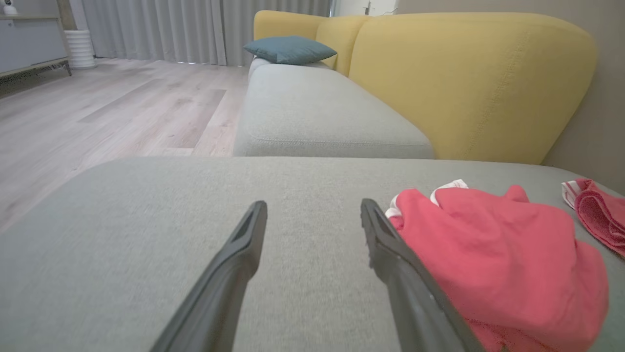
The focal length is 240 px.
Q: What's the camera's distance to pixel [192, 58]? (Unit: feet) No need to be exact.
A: 10
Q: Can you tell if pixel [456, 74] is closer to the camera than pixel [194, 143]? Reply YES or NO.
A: YES.
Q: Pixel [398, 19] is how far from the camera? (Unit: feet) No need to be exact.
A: 3
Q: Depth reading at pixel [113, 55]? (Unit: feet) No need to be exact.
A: 10
